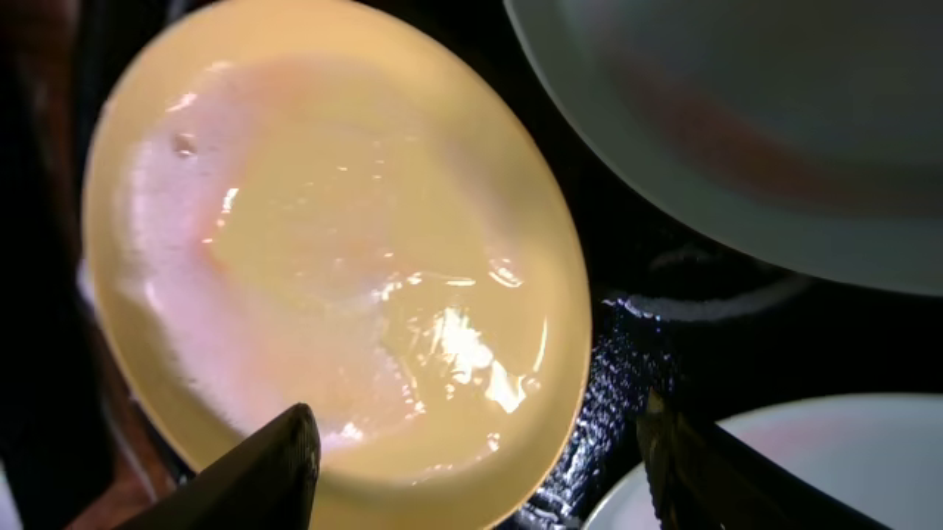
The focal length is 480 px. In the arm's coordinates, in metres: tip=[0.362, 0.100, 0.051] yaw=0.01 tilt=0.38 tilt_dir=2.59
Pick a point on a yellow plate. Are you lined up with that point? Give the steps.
Yellow plate: pixel (246, 31)
Where the gripper would land: (524, 340)
Gap right in the image ≈ -0.080 m
Gap up in the image ≈ 0.089 m
Image right, in the arm's axes = (cos(yaw), sin(yaw)) = (cos(0.01), sin(0.01)) = (1.000, 0.010)
Image up, in the arm's axes = (-sin(yaw), cos(yaw)) = (-0.010, 1.000)
Move = gap right × image right + gap up × image up = -0.080 × (1.000, 0.010) + 0.089 × (-0.010, 1.000) = (-0.081, 0.088) m
New position = tip + move = (0.362, 0.100) + (-0.081, 0.088) = (0.281, 0.188) m
Distance to move = √((-0.081)² + 0.088²) = 0.120 m
Lined up (within 0.02 m)? 0.120 ≥ 0.02, so no
